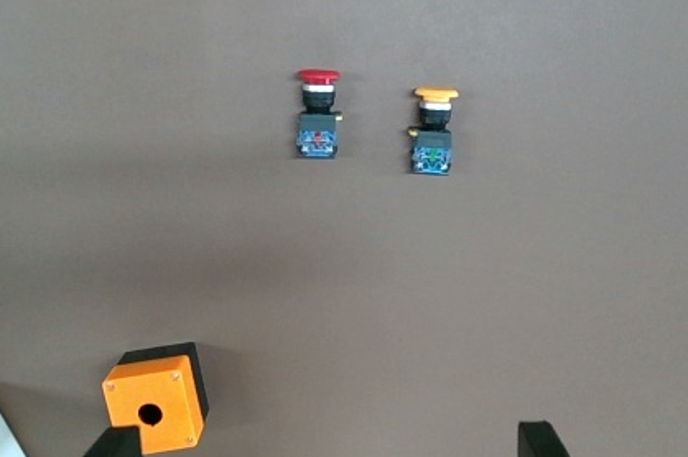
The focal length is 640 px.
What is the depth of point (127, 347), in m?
0.62
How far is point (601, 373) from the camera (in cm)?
65.8
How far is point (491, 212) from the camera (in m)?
0.62
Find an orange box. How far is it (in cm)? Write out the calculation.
Location: (155, 393)
Endpoints: (146, 349), (165, 450)
Apparent size = √((165 − 146)² + (450 − 349)²) = 103 px
Real size ≈ 9.7 cm
Depth = focal length × real size / apparent size = 640 × 9.7 / 103 = 60.3 cm
